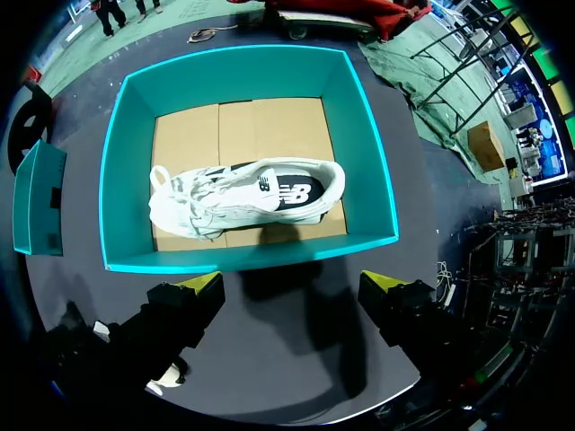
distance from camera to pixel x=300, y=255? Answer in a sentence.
Measured from the camera, pixel x=300, y=255 is 0.183 metres away.
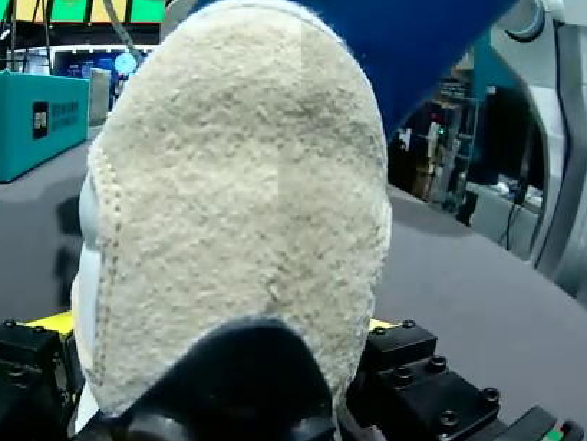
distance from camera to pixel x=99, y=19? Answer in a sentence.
Measured from the camera, pixel x=99, y=19 is 4.161 metres away.
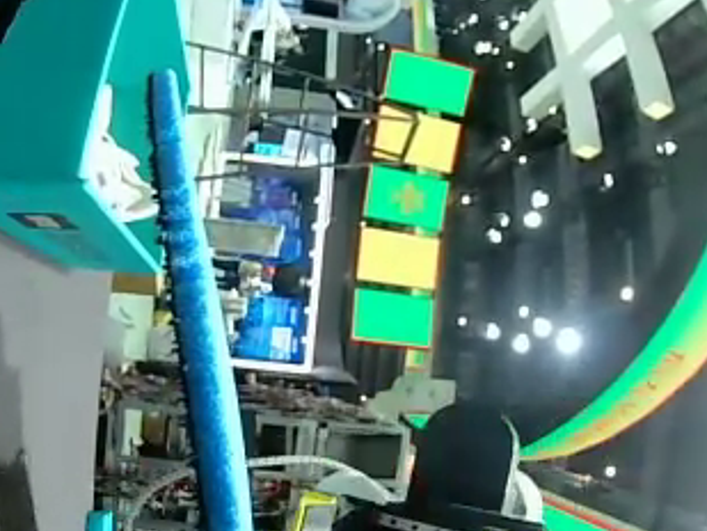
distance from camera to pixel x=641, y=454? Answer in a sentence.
Measured from the camera, pixel x=641, y=454 is 3.860 metres away.
